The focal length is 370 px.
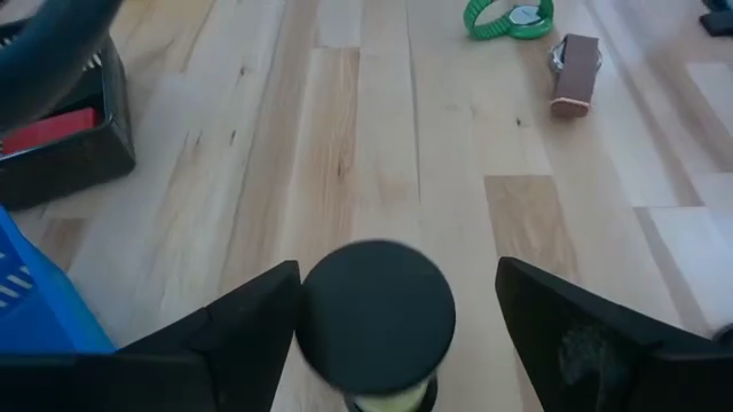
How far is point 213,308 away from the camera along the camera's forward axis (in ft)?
0.240

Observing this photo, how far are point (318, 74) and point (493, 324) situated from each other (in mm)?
237

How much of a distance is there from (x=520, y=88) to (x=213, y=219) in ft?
0.819

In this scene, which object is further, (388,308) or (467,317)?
(467,317)

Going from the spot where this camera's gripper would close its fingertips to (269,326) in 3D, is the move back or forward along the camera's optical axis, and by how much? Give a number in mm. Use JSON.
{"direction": "back", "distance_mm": 28}

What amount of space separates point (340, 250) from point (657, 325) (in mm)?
71

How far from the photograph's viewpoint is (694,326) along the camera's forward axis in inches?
7.59

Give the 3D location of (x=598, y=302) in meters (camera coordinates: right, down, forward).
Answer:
(0.047, 0.019, 0.076)

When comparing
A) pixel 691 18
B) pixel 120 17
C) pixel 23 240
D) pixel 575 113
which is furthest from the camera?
pixel 120 17

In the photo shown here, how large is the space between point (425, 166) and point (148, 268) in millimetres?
189

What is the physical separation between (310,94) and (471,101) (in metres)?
0.128

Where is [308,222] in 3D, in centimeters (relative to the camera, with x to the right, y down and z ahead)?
(-3.9, 0.8, 23.8)

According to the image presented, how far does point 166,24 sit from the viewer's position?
367 millimetres

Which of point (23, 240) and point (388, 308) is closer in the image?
point (388, 308)

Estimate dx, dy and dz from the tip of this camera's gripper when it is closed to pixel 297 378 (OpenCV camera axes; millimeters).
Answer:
(-47, 67, 79)

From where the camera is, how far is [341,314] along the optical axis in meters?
0.094

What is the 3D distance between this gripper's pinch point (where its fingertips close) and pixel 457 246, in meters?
0.122

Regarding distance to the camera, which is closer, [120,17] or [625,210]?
[625,210]

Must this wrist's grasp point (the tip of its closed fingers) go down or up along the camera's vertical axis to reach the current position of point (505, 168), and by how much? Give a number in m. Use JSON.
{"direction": "up", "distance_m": 0.047}

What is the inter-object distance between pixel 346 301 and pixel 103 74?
0.263 meters

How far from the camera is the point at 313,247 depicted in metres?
0.228

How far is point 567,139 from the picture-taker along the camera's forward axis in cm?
26.4

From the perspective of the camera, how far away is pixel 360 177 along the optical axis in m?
0.254

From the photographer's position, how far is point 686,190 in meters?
0.236

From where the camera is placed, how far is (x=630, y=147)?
25.7cm

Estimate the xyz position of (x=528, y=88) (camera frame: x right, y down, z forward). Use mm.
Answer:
(127, -96, 293)

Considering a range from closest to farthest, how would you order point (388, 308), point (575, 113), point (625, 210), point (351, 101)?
1. point (388, 308)
2. point (625, 210)
3. point (575, 113)
4. point (351, 101)
